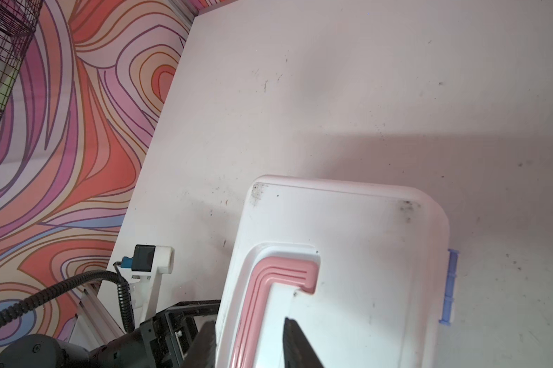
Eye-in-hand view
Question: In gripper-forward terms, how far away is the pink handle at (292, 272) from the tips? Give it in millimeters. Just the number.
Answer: 70

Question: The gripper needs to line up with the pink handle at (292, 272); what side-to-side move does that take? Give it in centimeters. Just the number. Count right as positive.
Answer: 3.6

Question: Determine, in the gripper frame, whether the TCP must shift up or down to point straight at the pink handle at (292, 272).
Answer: down

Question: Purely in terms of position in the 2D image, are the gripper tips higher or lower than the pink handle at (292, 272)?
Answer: lower

